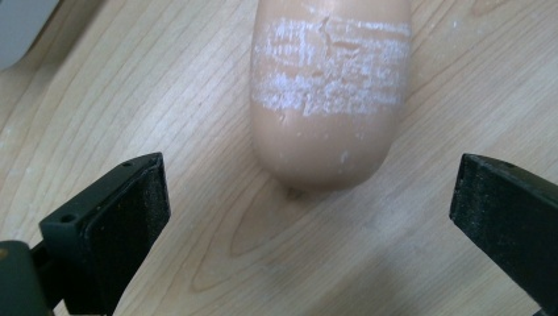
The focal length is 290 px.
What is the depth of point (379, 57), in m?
0.093
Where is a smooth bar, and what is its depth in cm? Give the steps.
Pixel: (329, 92)
Endpoints: (250, 94), (405, 94)
Size in pixels = 405 - 250 = 155 px
True size ≈ 5.5 cm
Distance = focal length * true size / size in pixels = 290 * 5.5 / 155 = 10.3 cm
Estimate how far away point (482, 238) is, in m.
0.080
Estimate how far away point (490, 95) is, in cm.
12.1
